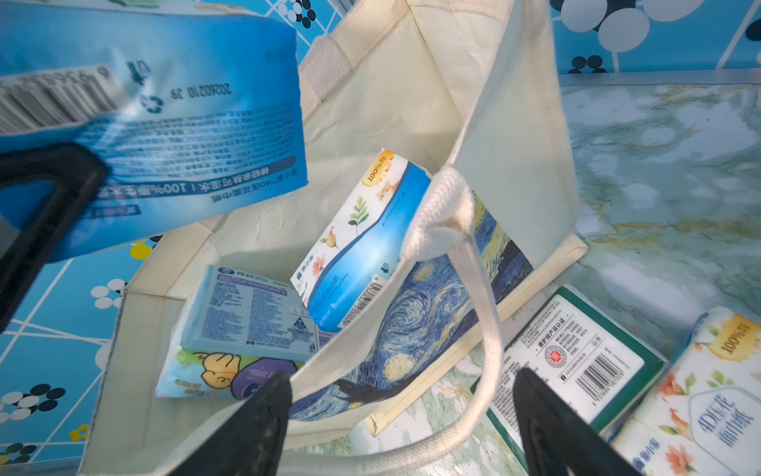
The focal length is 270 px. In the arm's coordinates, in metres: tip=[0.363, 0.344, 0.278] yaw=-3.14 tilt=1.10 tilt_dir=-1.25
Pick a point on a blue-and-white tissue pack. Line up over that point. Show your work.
Blue-and-white tissue pack: pixel (184, 124)
Where the gripper would land: (523, 401)
Offset right in the picture ~ -0.077 m
Offset up in the picture ~ 0.101 m
Picture right, in the arm's axes = (cos(yaw), sin(yaw)) = (cos(-3.14), sin(-3.14)) = (-1.000, -0.002)
Picture up, in the arm's axes = (-sin(yaw), cos(yaw)) = (0.002, -1.000)
Move = offset right * picture right + offset up * picture up = -0.077 * (-1.000, -0.002) + 0.101 * (0.002, -1.000) = (0.077, -0.101) m
New position = tip + move = (0.363, 0.344) + (0.077, -0.101) = (0.440, 0.243) m
Distance to move = sqrt(0.077**2 + (-0.101)**2) = 0.127 m
Lined up to begin with (within 0.02 m)? 0.127 >= 0.02, so no
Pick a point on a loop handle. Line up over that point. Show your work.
Loop handle: pixel (486, 330)
Where the gripper would land: (523, 401)
Offset right in the picture ~ 0.018 m (measured in the arm's xy plane; from this camera angle, the point appears left of the landing spot)
Offset up in the picture ~ 0.029 m
Picture right, in the arm's axes = (cos(yaw), sin(yaw)) = (cos(-3.14), sin(-3.14)) = (-1.000, -0.002)
Picture up, in the arm's axes = (-sin(yaw), cos(yaw)) = (0.002, -1.000)
Move = offset right * picture right + offset up * picture up = 0.018 * (-1.000, -0.002) + 0.029 * (0.002, -1.000) = (-0.018, -0.029) m
New position = tip + move = (0.363, 0.344) + (-0.018, -0.029) = (0.345, 0.315) m
Distance to move = sqrt((-0.018)**2 + (-0.029)**2) = 0.034 m
Lined up to begin with (within 0.02 m)? 0.034 >= 0.02, so no
